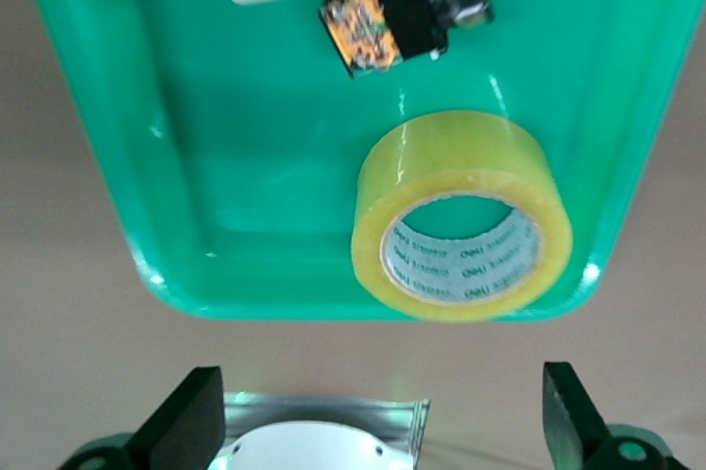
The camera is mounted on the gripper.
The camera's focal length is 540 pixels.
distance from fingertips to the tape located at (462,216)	16.7 cm
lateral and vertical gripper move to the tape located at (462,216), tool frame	right by 3.5 cm, up by 2.0 cm
